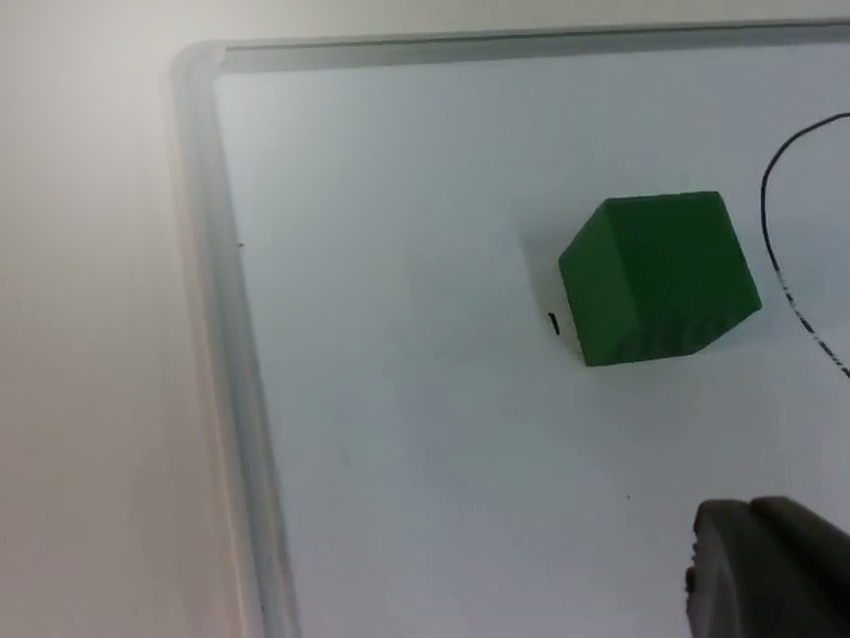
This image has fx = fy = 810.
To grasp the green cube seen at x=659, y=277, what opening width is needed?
That'd be about 6.9 centimetres.
